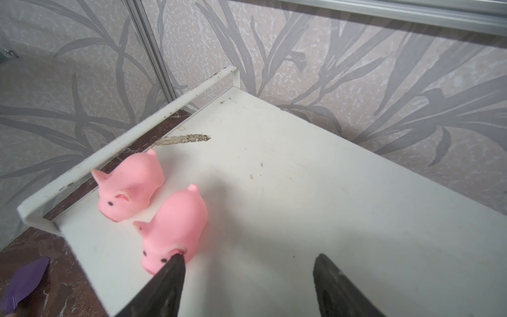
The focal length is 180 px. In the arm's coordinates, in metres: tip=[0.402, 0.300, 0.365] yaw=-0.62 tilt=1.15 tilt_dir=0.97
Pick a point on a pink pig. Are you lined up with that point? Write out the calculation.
Pink pig: pixel (171, 233)
Going straight down, the gripper lands at: (246, 268)
Error right in the picture ≈ -0.039 m
Error up in the picture ≈ 0.012 m
Picture right, in the arm's axes = (cos(yaw), sin(yaw)) = (cos(-0.62), sin(-0.62)) = (0.814, -0.581)
Picture up, in the arm's axes = (-sin(yaw), cos(yaw)) = (0.581, 0.814)
Move = error right × picture right + error up × picture up = -0.039 × (0.814, -0.581) + 0.012 × (0.581, 0.814) = (-0.025, 0.032) m
New position = tip + move = (0.402, 0.300) + (-0.025, 0.032) = (0.377, 0.332) m
Length of the move = √((-0.025)² + 0.032²) = 0.041 m
Lined up (within 0.02 m)? 0.041 ≥ 0.02, so no
